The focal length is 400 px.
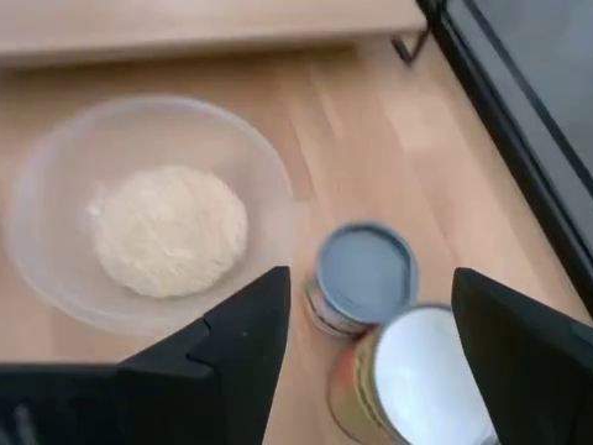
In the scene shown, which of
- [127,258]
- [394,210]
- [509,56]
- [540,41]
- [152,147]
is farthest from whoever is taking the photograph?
[540,41]

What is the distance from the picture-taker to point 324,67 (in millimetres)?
392

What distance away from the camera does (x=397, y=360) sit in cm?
17.6

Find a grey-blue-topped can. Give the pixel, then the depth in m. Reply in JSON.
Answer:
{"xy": [362, 272], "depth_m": 0.239}

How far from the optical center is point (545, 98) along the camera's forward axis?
5.416ft

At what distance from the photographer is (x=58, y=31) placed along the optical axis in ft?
0.96

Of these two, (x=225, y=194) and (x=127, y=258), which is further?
(x=225, y=194)

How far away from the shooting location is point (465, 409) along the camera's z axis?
0.17 m

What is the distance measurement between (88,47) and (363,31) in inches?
8.74

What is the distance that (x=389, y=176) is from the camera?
345 mm

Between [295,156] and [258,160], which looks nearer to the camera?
[258,160]

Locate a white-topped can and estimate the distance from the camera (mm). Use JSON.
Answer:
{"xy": [433, 370], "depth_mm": 175}

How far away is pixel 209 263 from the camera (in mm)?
266

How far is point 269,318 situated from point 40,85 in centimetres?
33.0

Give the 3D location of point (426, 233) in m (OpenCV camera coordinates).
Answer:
(0.108, 0.009, 0.325)

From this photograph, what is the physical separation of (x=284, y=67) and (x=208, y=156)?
0.457ft

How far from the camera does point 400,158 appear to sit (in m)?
0.36

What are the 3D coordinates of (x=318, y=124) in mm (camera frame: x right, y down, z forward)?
(20, -87, 357)

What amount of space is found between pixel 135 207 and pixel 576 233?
0.36 m
